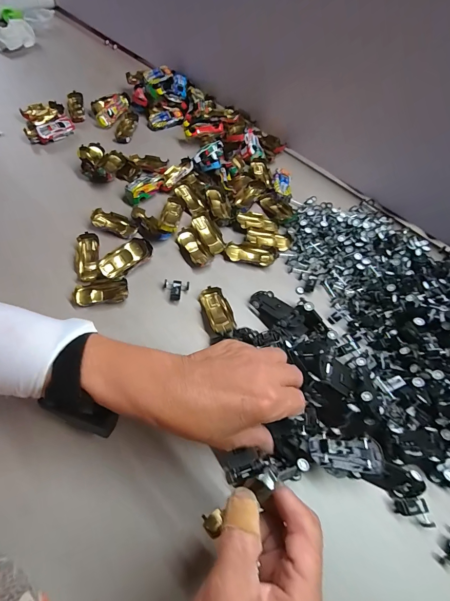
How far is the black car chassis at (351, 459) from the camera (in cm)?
27.7
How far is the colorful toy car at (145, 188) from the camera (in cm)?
45.3
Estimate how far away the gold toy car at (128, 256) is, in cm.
39.1
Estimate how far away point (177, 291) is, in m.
0.377
